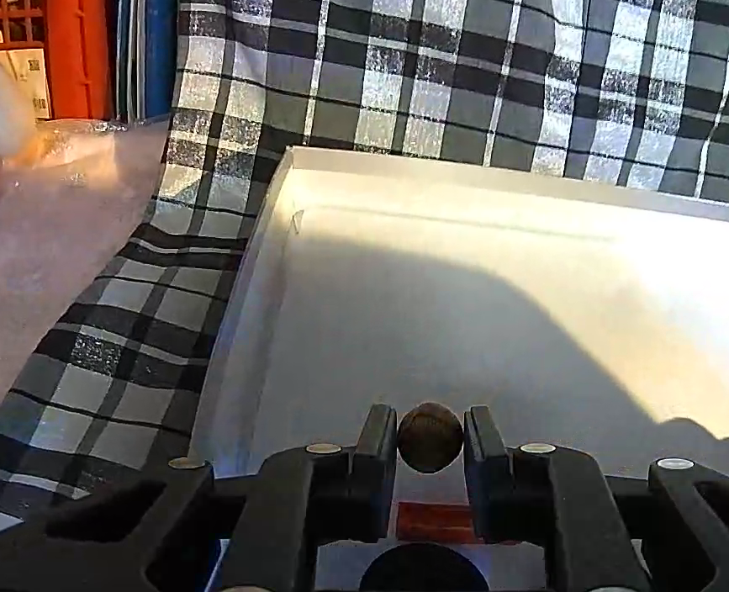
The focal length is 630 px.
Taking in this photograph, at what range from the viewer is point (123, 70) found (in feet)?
1.071

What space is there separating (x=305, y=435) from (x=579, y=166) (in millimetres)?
186

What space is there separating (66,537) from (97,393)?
128 millimetres

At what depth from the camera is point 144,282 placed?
236 mm

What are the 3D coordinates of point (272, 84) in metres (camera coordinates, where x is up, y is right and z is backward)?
(0.095, -0.043, -0.271)

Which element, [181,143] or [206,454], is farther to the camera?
[181,143]

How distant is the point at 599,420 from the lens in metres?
0.209

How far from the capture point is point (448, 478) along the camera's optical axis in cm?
18.7

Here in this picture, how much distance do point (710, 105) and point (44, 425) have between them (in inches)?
12.67

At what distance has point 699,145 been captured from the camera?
27.9 cm

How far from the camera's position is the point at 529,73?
0.876ft

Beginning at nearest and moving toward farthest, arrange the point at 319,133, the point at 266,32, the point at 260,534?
the point at 260,534 → the point at 266,32 → the point at 319,133

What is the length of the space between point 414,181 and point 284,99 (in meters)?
0.071

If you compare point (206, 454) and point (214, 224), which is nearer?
point (206, 454)

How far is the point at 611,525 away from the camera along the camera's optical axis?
73mm

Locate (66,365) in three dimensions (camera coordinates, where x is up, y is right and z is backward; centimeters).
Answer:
(-2.5, -10.5, -20.1)

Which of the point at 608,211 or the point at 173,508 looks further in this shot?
the point at 608,211

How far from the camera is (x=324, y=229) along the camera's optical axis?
269 mm

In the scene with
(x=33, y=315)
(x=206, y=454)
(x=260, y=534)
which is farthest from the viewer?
(x=33, y=315)

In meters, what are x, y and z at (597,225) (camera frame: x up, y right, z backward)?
(0.032, 0.108, -0.277)

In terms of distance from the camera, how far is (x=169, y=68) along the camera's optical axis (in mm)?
328

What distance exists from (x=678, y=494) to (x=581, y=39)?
24.8 cm

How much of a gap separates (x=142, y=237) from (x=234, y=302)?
0.303 feet
